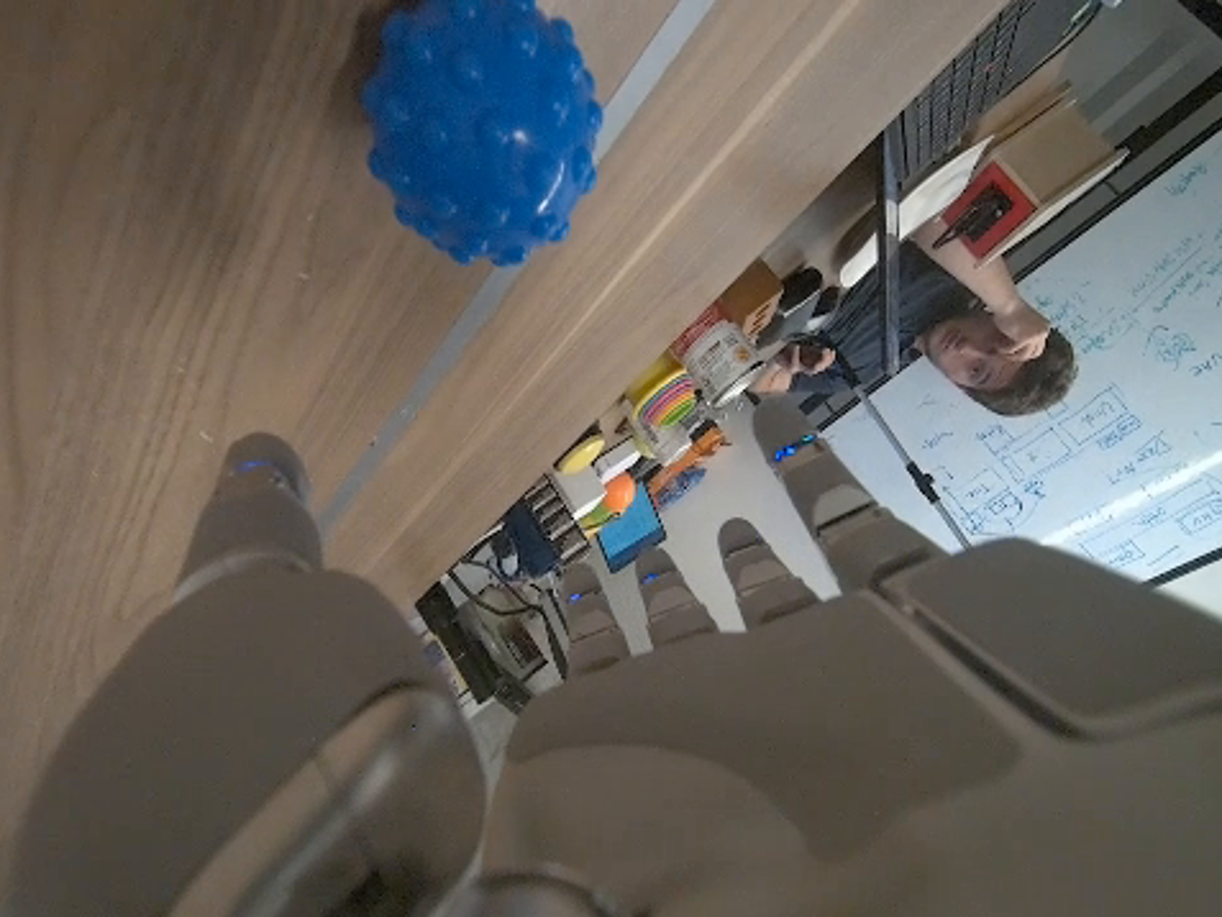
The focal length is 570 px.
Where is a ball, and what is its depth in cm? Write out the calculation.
Position in the image: (480, 126)
Endpoints: (370, 133), (598, 133)
Size in pixels = 598 - 370 = 228 px
Actual size: about 5.6 cm
Depth = focal length * actual size / size in pixels = 570 * 5.6 / 228 = 14.0 cm
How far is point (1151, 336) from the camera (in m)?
1.392
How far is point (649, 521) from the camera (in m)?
1.828
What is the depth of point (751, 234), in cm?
40.5
